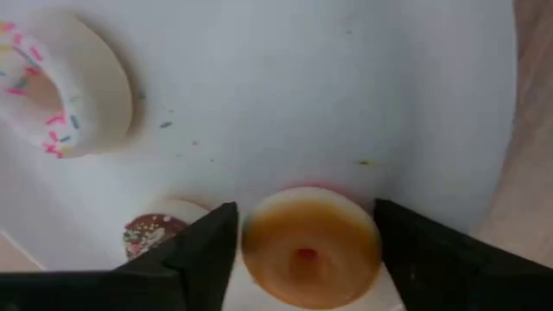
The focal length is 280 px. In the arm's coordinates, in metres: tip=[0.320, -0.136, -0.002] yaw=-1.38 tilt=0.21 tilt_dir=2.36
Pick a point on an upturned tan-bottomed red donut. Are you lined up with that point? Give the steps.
Upturned tan-bottomed red donut: at (308, 246)
Going straight down, the gripper lands at: (304, 207)
Error right in the picture ≈ 0.003 m
Error up in the picture ≈ -0.001 m
Picture right, in the arm's axes = (cos(yaw), sin(yaw)) = (cos(-1.38), sin(-1.38)) = (0.190, -0.982)
Picture up, in the arm's axes = (-sin(yaw), cos(yaw)) = (0.982, 0.190)
Move = error right × picture right + error up × picture up = 0.003 × (0.190, -0.982) + (-0.001) × (0.982, 0.190) = (0.000, -0.003) m
Target = tip + move = (0.320, -0.136) + (0.000, -0.003) = (0.320, -0.139) m
Distance to move = √(0.000² + (-0.003)²) = 0.003 m
Lined up (within 0.02 m)? 0.003 < 0.02, so yes
